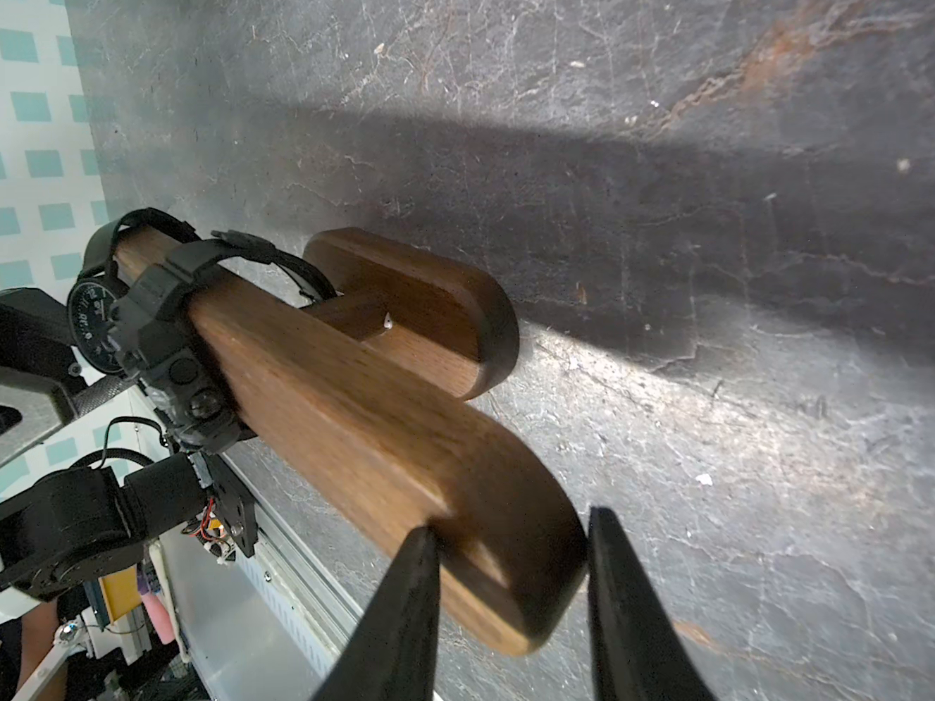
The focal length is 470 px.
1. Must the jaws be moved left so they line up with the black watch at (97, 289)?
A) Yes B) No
A)
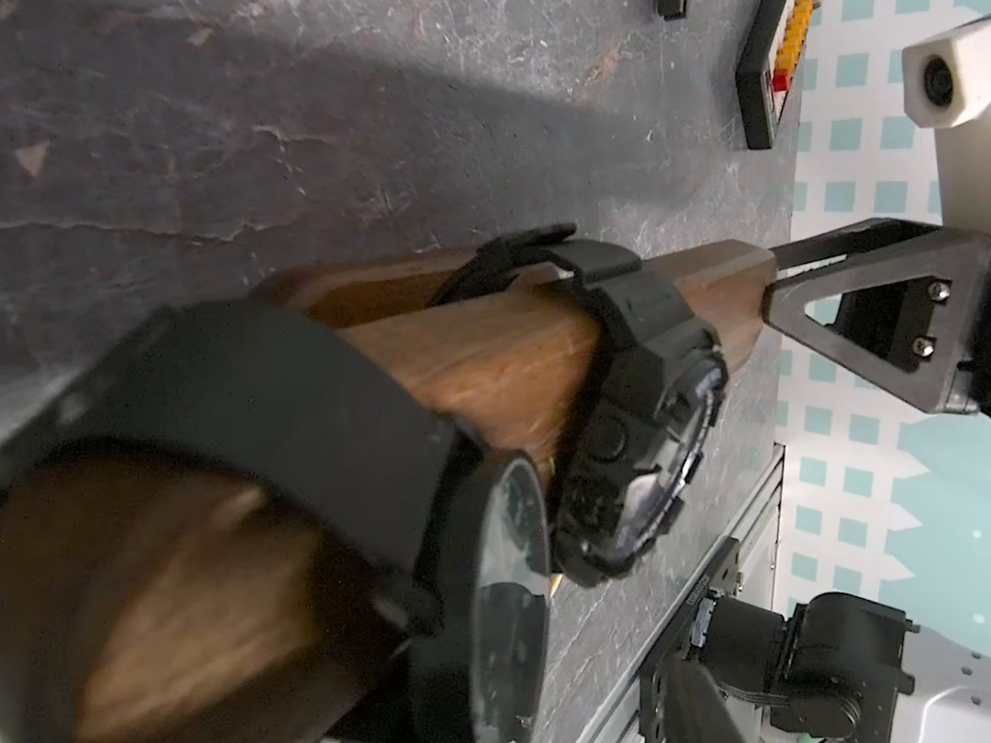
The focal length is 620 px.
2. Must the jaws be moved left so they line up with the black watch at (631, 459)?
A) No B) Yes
A)
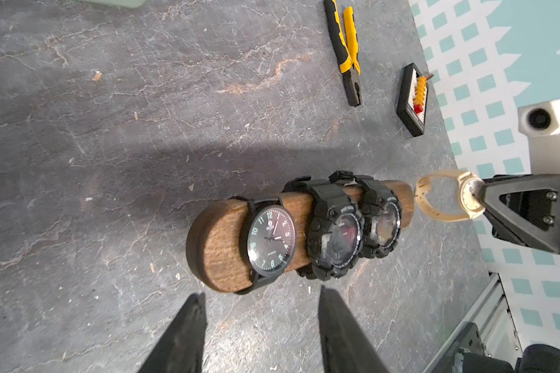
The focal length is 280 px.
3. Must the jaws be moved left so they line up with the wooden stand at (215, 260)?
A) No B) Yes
B)
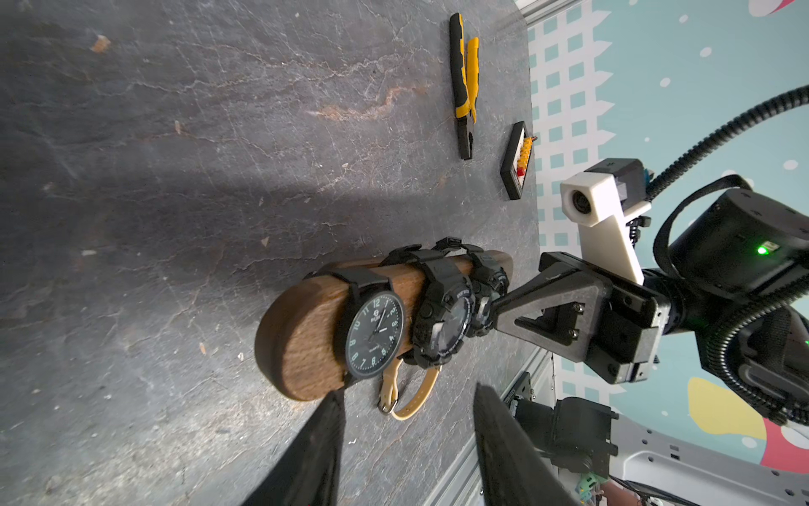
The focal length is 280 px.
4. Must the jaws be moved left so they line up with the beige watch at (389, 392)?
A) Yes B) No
A)
